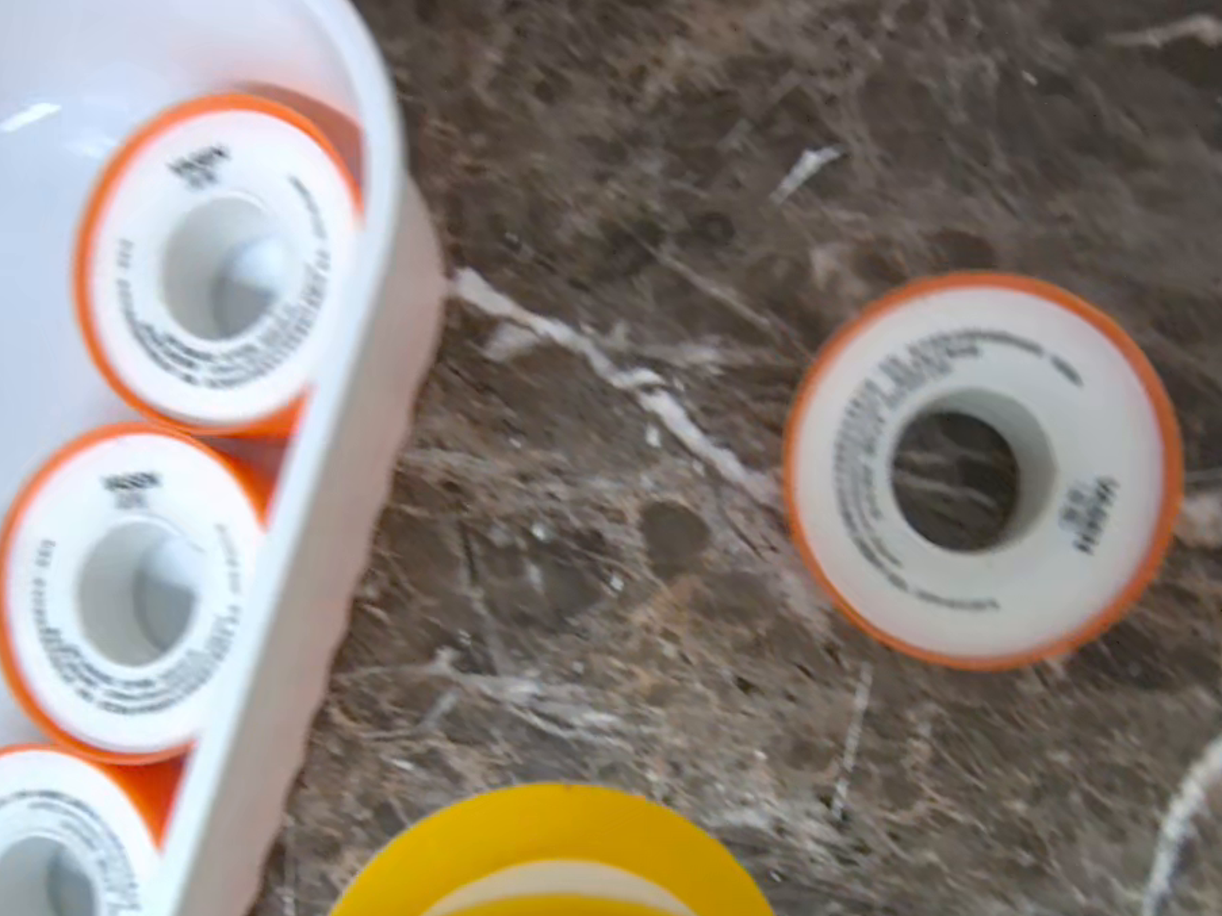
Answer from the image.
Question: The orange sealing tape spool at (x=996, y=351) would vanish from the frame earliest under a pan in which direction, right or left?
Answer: left

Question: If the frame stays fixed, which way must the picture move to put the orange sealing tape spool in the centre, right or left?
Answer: left

